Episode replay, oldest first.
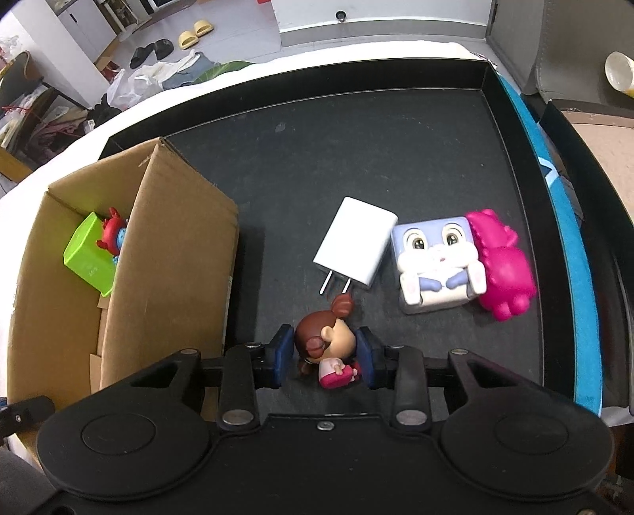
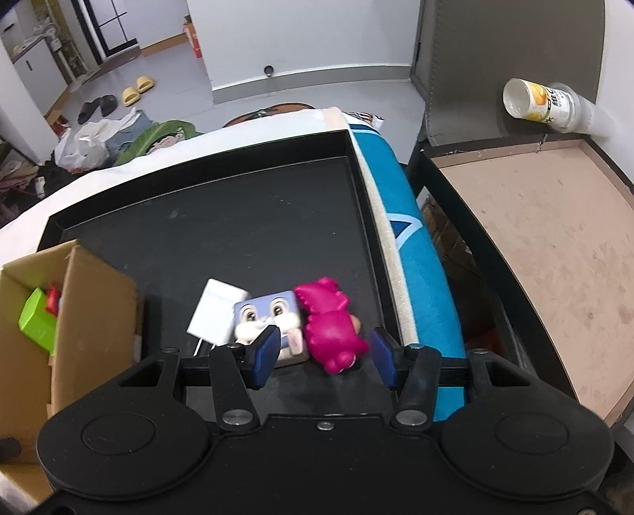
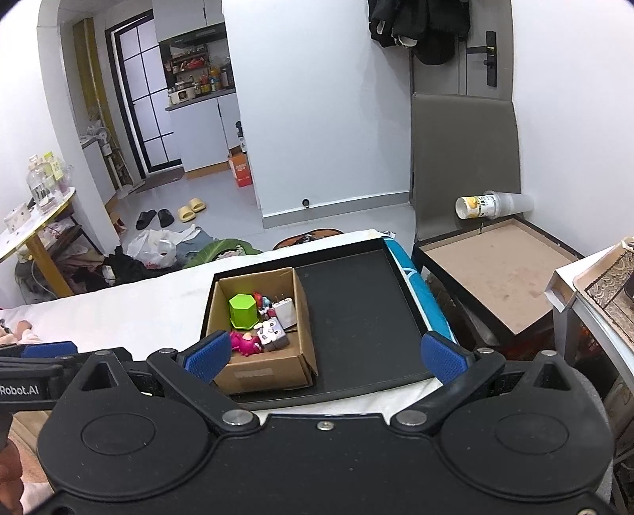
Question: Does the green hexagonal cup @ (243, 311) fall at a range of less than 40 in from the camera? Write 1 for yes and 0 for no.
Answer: 1

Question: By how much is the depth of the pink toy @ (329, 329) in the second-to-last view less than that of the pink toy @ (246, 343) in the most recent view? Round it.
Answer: 12 in

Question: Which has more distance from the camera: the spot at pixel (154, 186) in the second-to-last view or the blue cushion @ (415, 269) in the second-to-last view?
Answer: the spot at pixel (154, 186) in the second-to-last view

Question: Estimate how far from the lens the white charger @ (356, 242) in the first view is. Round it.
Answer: 7 in

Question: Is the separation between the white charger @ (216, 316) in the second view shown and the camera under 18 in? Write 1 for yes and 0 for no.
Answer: 1

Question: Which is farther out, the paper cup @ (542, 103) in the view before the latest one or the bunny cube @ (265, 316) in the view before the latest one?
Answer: the paper cup

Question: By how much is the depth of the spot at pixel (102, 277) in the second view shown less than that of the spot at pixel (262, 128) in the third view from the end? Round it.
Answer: 3 in

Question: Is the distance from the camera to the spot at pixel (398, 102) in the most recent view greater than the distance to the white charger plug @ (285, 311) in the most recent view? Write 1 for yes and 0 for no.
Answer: 1

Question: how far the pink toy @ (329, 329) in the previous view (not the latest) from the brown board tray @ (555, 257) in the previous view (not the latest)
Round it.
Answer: 11 in

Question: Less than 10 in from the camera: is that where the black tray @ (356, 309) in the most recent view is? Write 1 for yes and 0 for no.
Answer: 0

